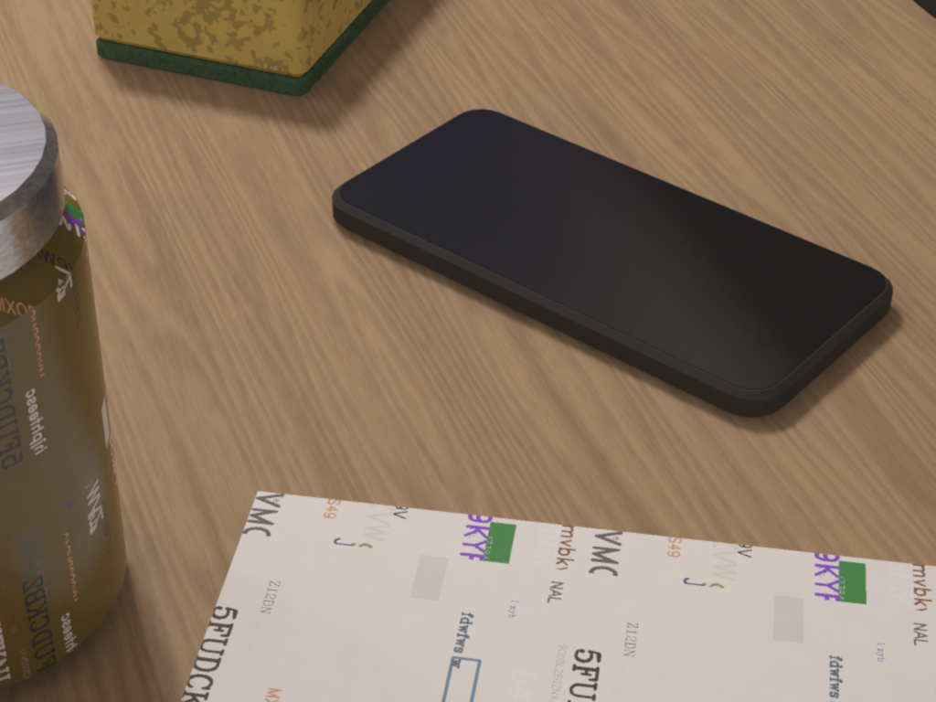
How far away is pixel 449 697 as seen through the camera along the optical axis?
1.256 feet

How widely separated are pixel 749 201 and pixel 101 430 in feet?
0.741

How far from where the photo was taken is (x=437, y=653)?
0.393 metres

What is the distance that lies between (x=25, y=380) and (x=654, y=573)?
0.474 feet

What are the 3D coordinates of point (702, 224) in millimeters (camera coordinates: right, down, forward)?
(62, -33, 508)

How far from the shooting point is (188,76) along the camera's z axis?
0.586 m

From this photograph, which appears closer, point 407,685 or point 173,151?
point 407,685

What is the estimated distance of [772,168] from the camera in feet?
1.796

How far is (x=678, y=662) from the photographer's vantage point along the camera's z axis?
39.1 centimetres

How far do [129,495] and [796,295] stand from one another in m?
0.173

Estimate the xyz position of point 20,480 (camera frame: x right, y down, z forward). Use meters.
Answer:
(-0.082, 0.024, 0.352)

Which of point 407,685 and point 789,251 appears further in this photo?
point 789,251

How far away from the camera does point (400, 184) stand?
522mm

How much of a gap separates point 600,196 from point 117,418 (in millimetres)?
147

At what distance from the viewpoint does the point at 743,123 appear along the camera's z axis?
568 millimetres

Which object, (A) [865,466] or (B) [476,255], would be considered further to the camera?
(B) [476,255]

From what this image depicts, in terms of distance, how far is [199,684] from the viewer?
0.385 metres

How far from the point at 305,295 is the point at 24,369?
15.9 centimetres

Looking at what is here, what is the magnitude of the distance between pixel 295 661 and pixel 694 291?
0.500ft

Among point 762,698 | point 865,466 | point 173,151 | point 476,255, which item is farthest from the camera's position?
point 173,151

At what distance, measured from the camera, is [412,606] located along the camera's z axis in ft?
1.323

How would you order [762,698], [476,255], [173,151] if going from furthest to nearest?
[173,151] > [476,255] > [762,698]

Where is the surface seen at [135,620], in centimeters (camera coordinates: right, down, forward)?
(-6.9, 5.6, 39.9)
